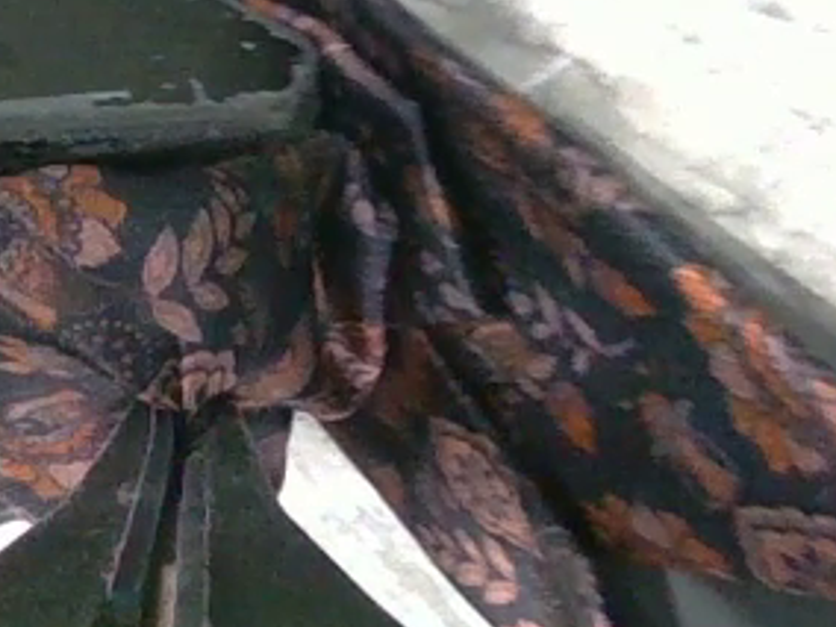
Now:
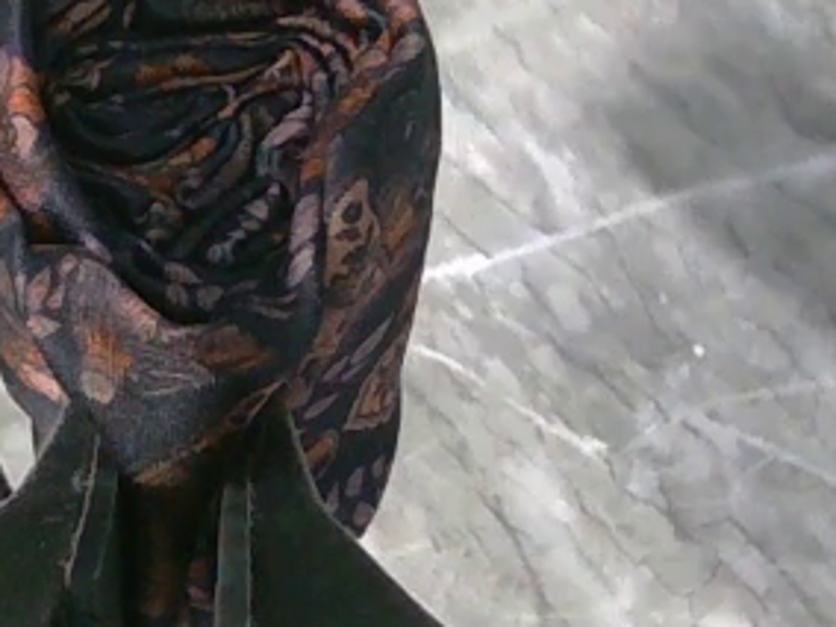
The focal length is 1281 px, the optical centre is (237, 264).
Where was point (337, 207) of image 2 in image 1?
moved
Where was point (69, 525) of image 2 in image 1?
on the gripper
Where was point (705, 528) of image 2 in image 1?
out of view
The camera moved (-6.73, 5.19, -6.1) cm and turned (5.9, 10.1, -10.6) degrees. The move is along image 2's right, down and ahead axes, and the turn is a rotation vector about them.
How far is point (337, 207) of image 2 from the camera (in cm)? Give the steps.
Same point in image 1: it moved, so can't triangulate
Depth: about 11.7 cm
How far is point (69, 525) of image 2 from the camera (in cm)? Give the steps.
Same point in image 1: it moves with the camera, so can't triangulate
Depth: about 10.2 cm
